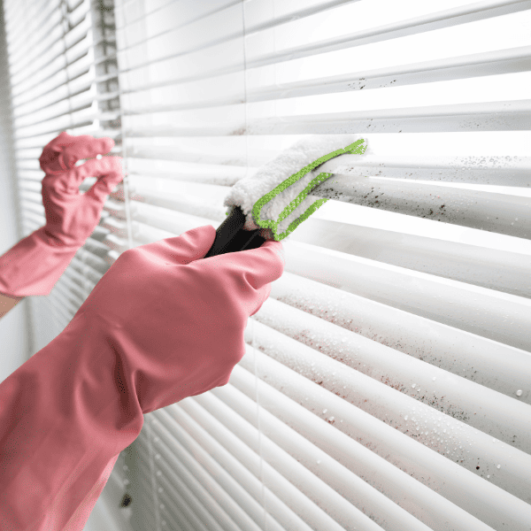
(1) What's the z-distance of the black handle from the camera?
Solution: The black handle sits about 10.0 inches away.
